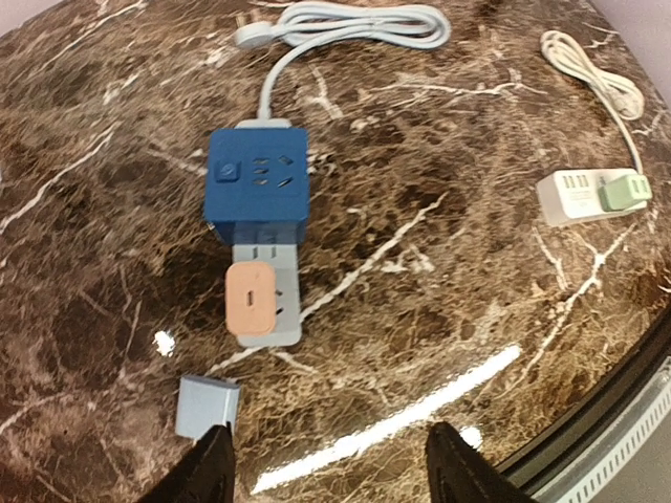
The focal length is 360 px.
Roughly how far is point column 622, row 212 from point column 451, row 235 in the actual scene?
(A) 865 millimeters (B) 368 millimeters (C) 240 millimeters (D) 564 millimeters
C
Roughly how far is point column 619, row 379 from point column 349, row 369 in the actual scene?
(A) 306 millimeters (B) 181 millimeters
A
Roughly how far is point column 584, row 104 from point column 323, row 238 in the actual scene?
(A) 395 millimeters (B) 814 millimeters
A
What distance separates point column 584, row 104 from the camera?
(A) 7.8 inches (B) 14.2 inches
B
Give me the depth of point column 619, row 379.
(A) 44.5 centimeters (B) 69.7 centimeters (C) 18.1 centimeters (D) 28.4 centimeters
D
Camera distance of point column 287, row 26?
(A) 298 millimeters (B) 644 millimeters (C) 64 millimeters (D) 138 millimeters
A
